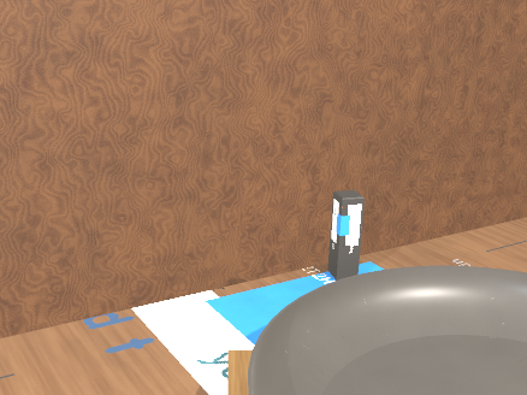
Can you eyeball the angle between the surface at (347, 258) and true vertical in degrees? 0°.
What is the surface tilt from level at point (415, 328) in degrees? 25°.
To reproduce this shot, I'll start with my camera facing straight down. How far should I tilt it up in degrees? 72°.
